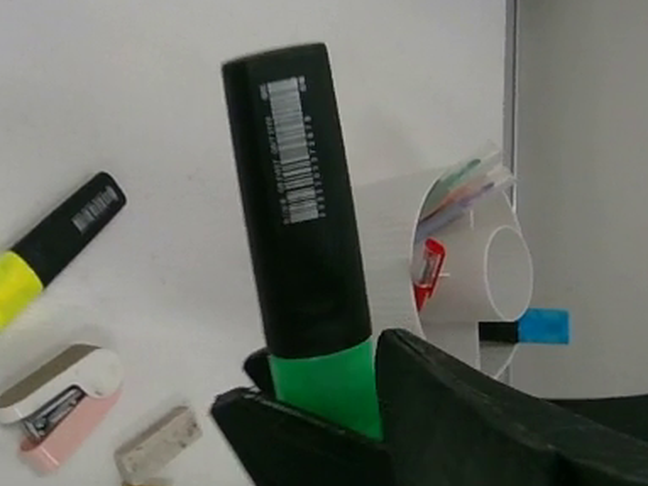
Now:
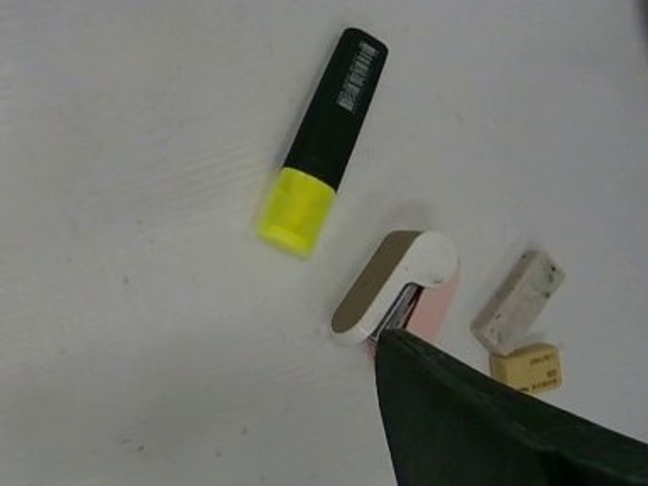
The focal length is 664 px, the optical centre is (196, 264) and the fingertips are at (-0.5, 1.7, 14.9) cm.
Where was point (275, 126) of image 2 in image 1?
[15, 217]
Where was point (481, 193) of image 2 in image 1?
[159, 344]
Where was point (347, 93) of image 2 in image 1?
[83, 217]
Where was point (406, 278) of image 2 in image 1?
[74, 380]
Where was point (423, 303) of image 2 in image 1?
[81, 409]
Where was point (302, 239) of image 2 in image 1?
[0, 315]
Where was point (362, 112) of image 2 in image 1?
[89, 237]
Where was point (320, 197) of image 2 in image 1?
[29, 287]
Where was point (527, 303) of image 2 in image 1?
[165, 446]
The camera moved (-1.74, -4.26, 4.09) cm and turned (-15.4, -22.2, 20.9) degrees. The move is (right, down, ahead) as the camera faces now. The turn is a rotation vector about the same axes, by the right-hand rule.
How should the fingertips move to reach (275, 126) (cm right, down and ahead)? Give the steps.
Same point in image 1: (15, 217)
Lens distortion: small
With the camera's turn undone = (15, 217) rotated by (15.4, 22.2, -20.9) degrees = (232, 59)
Parallax in y = 59 − 126 = -67 px
Pixels from centre = 59 − 264 = -205 px
Depth = (focal length × move down − pixels from centre × move ahead) / parallax = (664 × (-4.26) − (-205) × 4.09) / (-67) = (-2828.64 − (-838.45)) / (-67) = -1990.19 / (-67) = 29.7 cm
Right of the camera = (x − centre x) × depth / focal length = (275 − 196) × 29.7 / 664 = 3.5 cm
Down from the camera = (y − centre y) × depth / focal length = (126 − 264) × 29.7 / 664 = -6.2 cm
Offset = (right, down, depth) − fingertips = (3.5, -6.2, 29.7) − (-0.5, 1.7, 14.9) = (4.0, -7.9, 14.8) cm
Would the fingertips close on that exact spot? no
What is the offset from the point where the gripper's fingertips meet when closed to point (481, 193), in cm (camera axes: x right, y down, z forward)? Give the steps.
Same point in image 1: (159, 344)
Lens distortion: small
With the camera's turn undone = (159, 344) rotated by (15.4, 22.2, -20.9) degrees = (420, 124)
Parallax in y = 124 − 193 = -69 px
Pixels from centre = 124 − 264 = -140 px
Depth = (focal length × move down − pixels from centre × move ahead) / parallax = (664 × (-4.26) − (-140) × 4.09) / (-69) = (-2828.64 − (-572.6)) / (-69) = -2256.04 / (-69) = 32.7 cm
Right of the camera = (x − centre x) × depth / focal length = (481 − 196) × 32.7 / 664 = 14.0 cm
Down from the camera = (y − centre y) × depth / focal length = (193 − 264) × 32.7 / 664 = -3.5 cm
Offset = (right, down, depth) − fingertips = (14.0, -3.5, 32.7) − (-0.5, 1.7, 14.9) = (14.5, -5.2, 17.8) cm
Would the fingertips close on that exact spot? no
